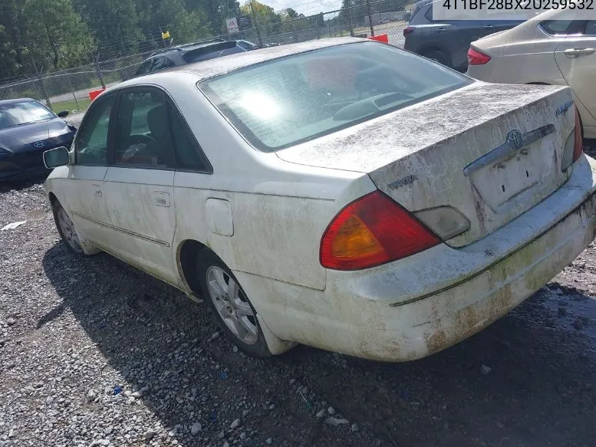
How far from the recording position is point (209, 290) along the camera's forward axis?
345 cm

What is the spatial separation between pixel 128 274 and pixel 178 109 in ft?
7.53

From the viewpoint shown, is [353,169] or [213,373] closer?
[353,169]

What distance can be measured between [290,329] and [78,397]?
1534 millimetres

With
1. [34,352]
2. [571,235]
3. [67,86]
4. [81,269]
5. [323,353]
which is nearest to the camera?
[571,235]

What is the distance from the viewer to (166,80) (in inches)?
139

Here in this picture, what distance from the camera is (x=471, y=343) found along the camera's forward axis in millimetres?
3120

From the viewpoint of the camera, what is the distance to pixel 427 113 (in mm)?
2929

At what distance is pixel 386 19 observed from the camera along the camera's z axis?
84.6ft

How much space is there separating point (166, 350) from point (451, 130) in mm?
2294

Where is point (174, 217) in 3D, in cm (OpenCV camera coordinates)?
(-71, -4, 334)

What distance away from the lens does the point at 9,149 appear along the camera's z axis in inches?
396

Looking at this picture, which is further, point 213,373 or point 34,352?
point 34,352

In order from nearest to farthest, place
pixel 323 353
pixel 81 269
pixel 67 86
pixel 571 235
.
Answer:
pixel 571 235 < pixel 323 353 < pixel 81 269 < pixel 67 86

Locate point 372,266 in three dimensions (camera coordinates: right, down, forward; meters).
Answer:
(0.30, 0.17, 2.34)

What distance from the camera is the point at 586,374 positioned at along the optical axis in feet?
8.98

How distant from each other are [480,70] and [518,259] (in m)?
4.45

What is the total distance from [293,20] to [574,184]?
25330 mm

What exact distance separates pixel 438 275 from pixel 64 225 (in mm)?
4572

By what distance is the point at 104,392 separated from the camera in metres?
3.44

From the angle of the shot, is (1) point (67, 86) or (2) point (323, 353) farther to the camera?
(1) point (67, 86)

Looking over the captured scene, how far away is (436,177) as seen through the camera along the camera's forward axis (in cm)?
240

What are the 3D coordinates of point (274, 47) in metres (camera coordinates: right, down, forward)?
(-0.17, -1.25, 4.13)
